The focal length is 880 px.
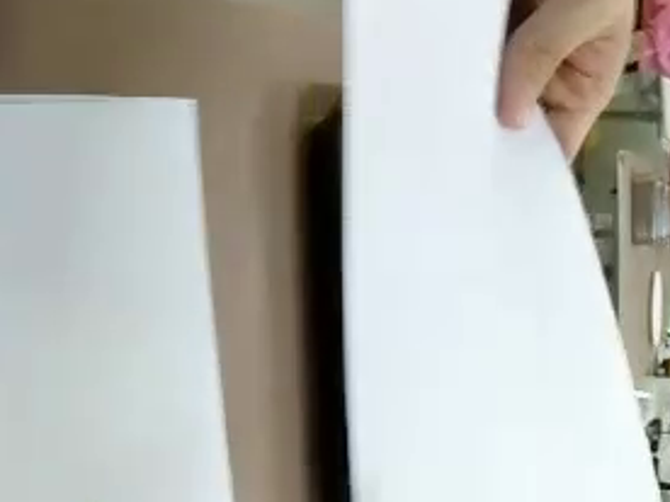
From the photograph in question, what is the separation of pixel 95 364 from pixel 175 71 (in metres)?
0.152

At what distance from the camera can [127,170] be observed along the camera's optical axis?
1.294 feet

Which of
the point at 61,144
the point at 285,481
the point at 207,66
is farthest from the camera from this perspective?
the point at 285,481

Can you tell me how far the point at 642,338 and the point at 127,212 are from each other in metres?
2.138

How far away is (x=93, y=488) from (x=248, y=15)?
27.4cm

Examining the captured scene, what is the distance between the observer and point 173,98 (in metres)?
0.424

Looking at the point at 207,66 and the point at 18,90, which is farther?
the point at 207,66

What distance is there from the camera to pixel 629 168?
2077 millimetres

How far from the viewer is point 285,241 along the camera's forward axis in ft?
1.715

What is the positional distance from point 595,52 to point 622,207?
182.8cm

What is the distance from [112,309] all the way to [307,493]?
0.732 ft

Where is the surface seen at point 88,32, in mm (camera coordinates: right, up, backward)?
(-108, 97, -368)

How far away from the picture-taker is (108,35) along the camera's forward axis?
380 millimetres

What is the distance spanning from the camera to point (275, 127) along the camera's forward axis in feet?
1.679

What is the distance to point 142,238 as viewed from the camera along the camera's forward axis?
40.3 cm

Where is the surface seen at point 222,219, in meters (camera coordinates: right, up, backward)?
(-0.060, 0.017, -0.463)

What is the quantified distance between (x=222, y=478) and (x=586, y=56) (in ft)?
0.951

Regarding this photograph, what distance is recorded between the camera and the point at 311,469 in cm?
55.1

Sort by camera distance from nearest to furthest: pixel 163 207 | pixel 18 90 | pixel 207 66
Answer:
pixel 18 90 < pixel 163 207 < pixel 207 66

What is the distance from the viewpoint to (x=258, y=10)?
1.623ft

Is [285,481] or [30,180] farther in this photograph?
[285,481]

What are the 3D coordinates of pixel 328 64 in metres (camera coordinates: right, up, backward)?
(-0.004, 0.125, -0.576)

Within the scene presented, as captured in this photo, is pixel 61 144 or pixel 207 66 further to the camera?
pixel 207 66
